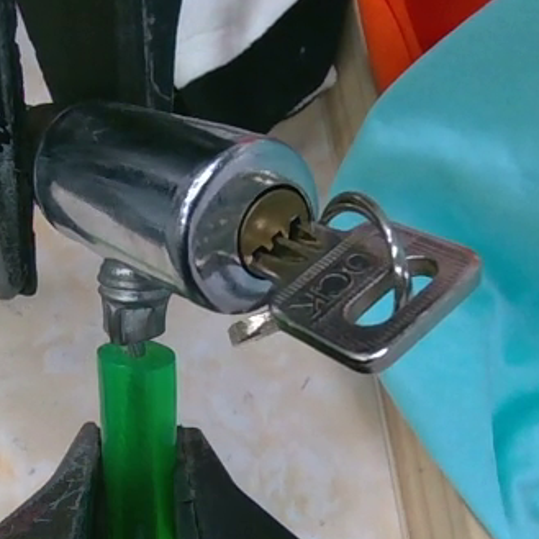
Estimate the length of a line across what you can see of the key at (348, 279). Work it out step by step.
Physical span ≈ 2.4 cm
Edge pixels: (242, 257), (457, 303)
Apparent span = √((457 − 242)² + (303 − 257)²) = 220 px
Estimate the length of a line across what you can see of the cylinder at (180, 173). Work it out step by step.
Physical span ≈ 2.0 cm
Edge pixels: (134, 266), (206, 121)
Apparent span = √((206 − 134)² + (266 − 121)²) = 162 px
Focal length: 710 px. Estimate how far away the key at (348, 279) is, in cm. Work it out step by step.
Distance from the camera = focal length × physical span / apparent span = 710 × 2.4 / 220 = 7.7 cm
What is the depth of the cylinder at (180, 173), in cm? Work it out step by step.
Distance from the camera = focal length × physical span / apparent span = 710 × 2.0 / 162 = 8.8 cm
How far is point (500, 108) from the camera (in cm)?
24.2
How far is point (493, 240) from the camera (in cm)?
28.7
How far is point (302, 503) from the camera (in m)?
0.334
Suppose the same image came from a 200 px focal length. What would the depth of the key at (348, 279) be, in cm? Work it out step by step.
Distance from the camera = focal length × physical span / apparent span = 200 × 2.4 / 220 = 2.2 cm
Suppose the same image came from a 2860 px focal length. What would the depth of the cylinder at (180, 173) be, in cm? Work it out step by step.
Distance from the camera = focal length × physical span / apparent span = 2860 × 2.0 / 162 = 35.3 cm
